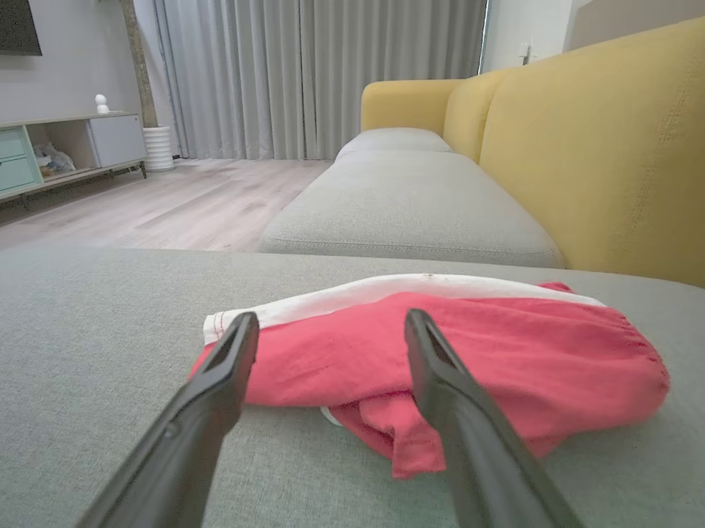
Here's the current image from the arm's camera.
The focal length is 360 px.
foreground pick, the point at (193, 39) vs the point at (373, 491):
The point at (373, 491)
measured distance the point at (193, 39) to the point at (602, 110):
3.86 metres
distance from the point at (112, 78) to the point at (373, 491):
3.72 metres
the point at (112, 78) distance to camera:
2.88 metres
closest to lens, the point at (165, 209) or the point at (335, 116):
The point at (165, 209)
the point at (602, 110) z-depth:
0.63 metres
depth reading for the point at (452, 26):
3.22 metres
